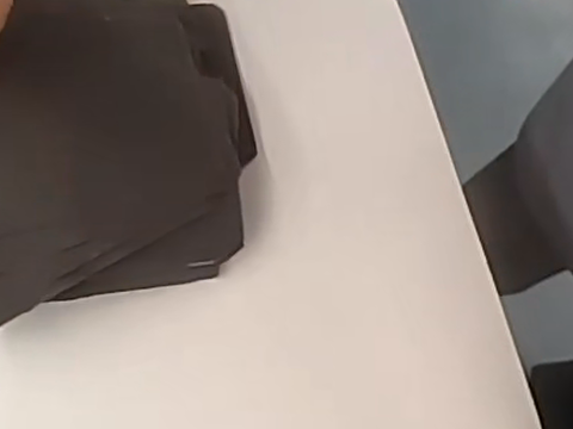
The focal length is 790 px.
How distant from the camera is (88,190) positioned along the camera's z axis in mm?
447

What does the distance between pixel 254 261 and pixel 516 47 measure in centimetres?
100.4

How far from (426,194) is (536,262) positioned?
1.541 ft

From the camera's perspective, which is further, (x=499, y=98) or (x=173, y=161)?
(x=499, y=98)

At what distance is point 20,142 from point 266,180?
153mm

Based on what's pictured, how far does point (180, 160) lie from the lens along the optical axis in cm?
46.0

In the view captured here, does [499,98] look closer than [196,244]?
No

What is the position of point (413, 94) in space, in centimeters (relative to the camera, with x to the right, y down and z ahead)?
(8.0, -7.7, 51.9)

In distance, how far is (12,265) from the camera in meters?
0.44

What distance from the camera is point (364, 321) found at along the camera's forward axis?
494 millimetres

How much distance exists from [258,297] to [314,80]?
0.15 metres

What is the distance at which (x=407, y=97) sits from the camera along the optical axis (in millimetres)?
519

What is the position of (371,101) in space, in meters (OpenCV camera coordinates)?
(0.054, -0.073, 0.519)

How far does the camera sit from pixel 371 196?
0.51 metres

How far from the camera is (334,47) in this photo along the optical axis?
0.53 m

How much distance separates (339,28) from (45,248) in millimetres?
240

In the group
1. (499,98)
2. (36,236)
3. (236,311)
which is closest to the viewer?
(36,236)

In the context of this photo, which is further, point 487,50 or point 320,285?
point 487,50

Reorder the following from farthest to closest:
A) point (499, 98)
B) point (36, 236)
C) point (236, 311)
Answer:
1. point (499, 98)
2. point (236, 311)
3. point (36, 236)

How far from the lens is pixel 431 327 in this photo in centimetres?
49.6

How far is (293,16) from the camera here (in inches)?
20.74

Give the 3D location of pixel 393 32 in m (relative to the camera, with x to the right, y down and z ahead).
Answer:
(0.069, -0.120, 0.528)

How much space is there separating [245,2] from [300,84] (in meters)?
0.07
